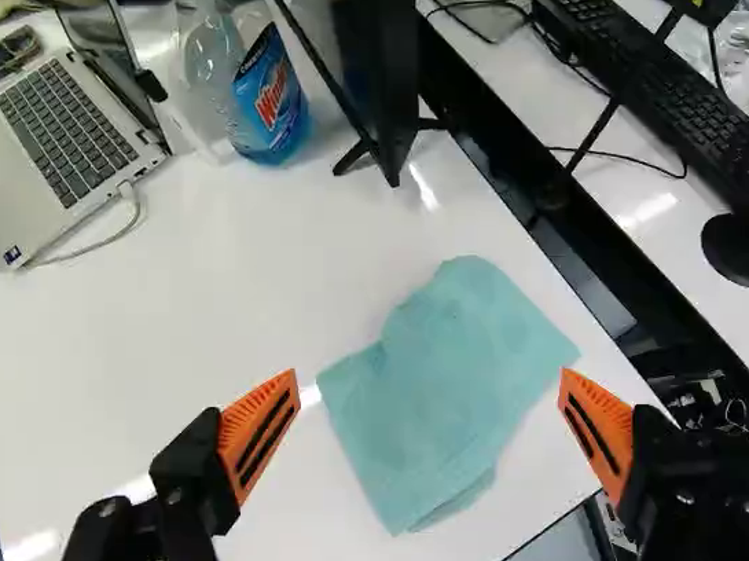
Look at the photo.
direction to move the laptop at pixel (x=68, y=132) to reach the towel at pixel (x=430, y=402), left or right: right
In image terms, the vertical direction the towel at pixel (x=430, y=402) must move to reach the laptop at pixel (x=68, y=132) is up.
